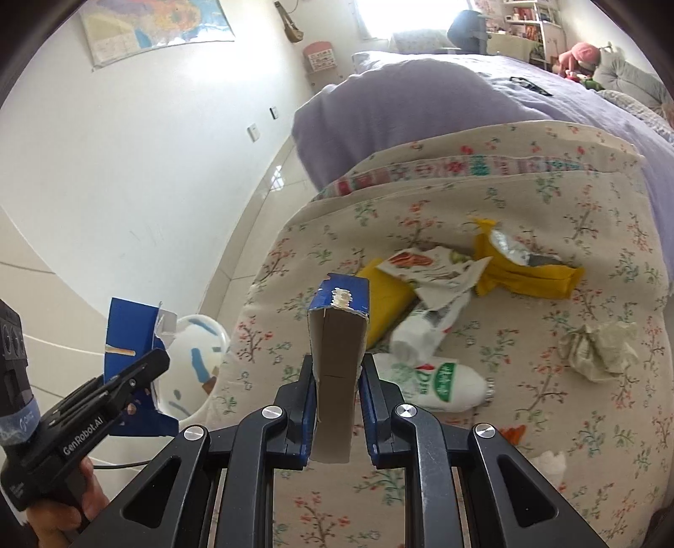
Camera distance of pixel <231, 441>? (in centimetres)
Maybe 6.6cm.
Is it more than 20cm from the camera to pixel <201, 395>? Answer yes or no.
Yes.
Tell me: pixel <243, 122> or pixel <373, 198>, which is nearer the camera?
Pixel <373, 198>, it seems.
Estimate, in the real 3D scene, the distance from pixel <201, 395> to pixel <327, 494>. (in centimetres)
Close to 37.6cm.
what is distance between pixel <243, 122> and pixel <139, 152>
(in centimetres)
Somewhere around 68.9cm.
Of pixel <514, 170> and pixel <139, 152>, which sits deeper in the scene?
Pixel <139, 152> is further.
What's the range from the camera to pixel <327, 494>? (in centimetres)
Roughly 18.2cm from the viewpoint.
